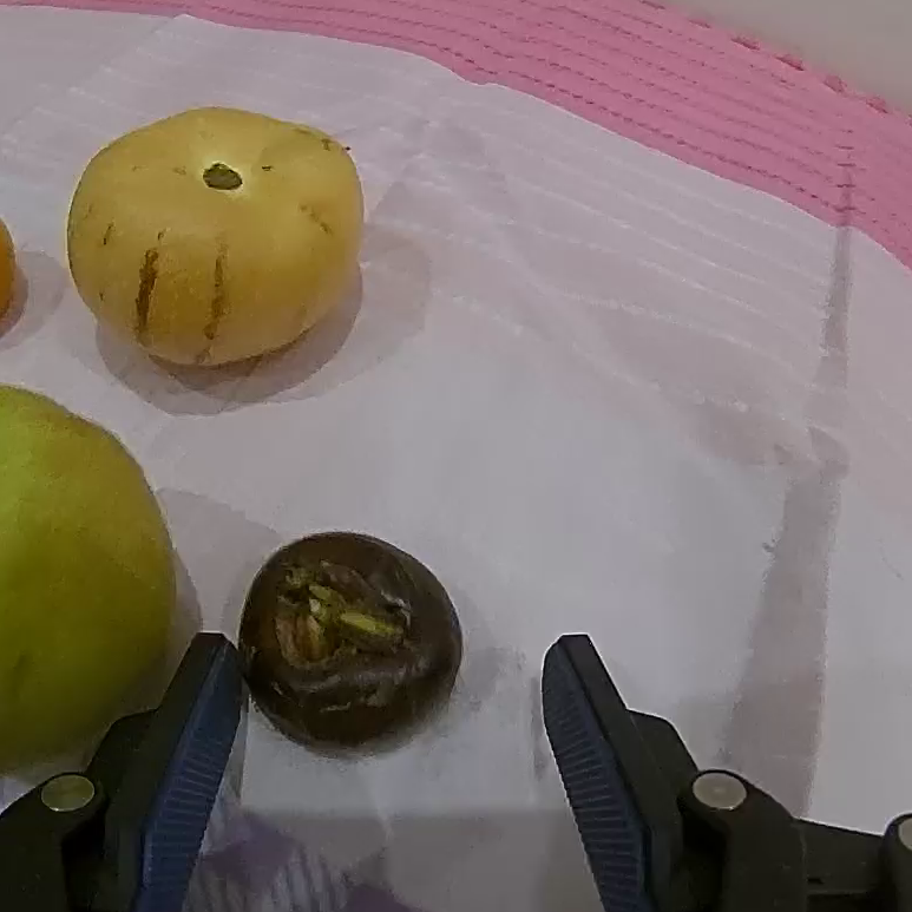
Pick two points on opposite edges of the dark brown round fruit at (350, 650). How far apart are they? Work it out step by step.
Actual span ≈ 3.7 cm
Edge pixels: (350, 533), (350, 746)
Span in pixels = 746 − 533 = 213 px
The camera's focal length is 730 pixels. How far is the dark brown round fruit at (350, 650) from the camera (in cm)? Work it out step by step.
Depth = focal length × actual span / span in pixels = 730 × 3.7 / 213 = 12.7 cm
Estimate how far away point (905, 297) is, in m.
0.196
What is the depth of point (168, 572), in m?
0.110
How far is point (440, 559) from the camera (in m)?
0.145
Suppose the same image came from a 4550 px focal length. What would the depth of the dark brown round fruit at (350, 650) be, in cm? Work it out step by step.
Depth = focal length × actual span / span in pixels = 4550 × 3.7 / 213 = 79.0 cm
